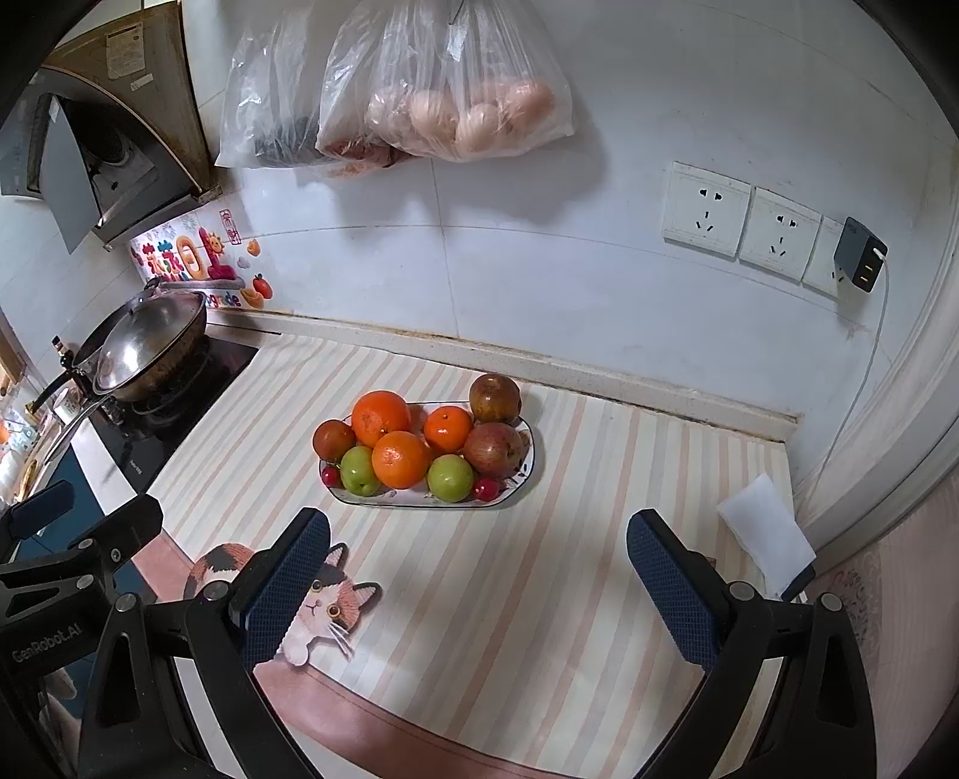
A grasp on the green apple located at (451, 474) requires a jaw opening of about 49 mm.
